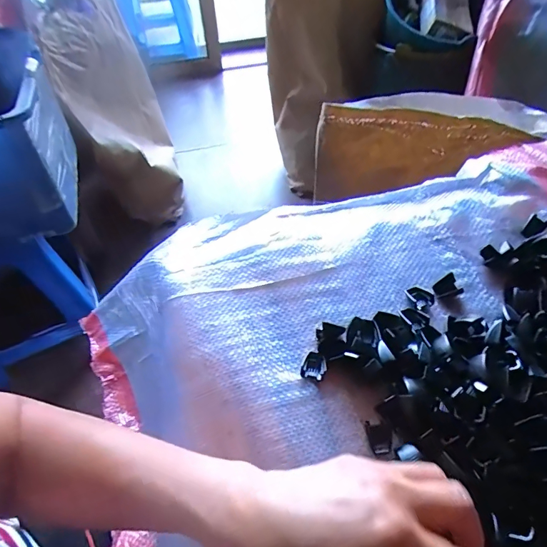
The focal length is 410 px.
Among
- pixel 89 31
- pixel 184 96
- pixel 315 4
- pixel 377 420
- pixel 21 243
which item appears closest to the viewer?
pixel 377 420

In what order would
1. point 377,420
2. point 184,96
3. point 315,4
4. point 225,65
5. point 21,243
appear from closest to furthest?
point 377,420, point 21,243, point 315,4, point 184,96, point 225,65

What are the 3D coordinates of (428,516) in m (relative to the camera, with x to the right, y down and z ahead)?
(0.078, 0.122, 0.208)

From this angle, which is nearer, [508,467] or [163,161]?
[508,467]

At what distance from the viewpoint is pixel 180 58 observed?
1.843 m

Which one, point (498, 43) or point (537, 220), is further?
point (498, 43)

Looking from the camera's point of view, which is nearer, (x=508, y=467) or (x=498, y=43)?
(x=508, y=467)

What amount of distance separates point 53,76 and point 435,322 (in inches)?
39.42

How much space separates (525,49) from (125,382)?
1191mm

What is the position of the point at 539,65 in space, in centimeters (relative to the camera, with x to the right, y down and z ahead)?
(66.7, -52.2, 103.7)

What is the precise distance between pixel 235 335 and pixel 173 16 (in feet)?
8.614

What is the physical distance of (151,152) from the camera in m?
1.333

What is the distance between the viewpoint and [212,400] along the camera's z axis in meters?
0.317

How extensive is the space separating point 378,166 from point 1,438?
59.7 centimetres

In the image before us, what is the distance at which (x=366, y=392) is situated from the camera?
0.317 m

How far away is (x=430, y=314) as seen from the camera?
354 mm

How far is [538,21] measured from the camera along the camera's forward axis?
1030 mm

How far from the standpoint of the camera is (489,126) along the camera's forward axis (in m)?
0.620

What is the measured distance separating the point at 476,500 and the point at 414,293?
0.543ft

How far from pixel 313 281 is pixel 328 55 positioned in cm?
117.6

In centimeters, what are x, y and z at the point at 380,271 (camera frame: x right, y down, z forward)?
(10.1, -0.2, 38.9)

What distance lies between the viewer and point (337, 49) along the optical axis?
1.315 m

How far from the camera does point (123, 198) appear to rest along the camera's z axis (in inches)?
55.39
